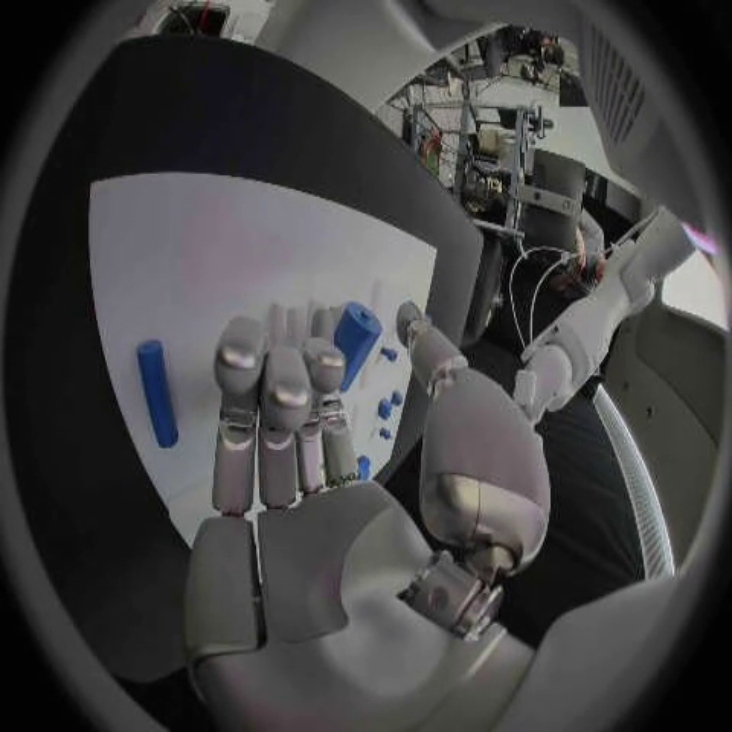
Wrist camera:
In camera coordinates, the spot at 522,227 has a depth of 92 cm.
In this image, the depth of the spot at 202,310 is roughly 10 cm.
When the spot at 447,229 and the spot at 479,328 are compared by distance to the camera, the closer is the spot at 447,229.
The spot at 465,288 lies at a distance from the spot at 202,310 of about 62 cm.
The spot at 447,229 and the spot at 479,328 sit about 127 cm from each other.
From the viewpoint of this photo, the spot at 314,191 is 13 cm away.
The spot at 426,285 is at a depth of 31 cm.
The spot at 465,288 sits 54 cm from the camera.
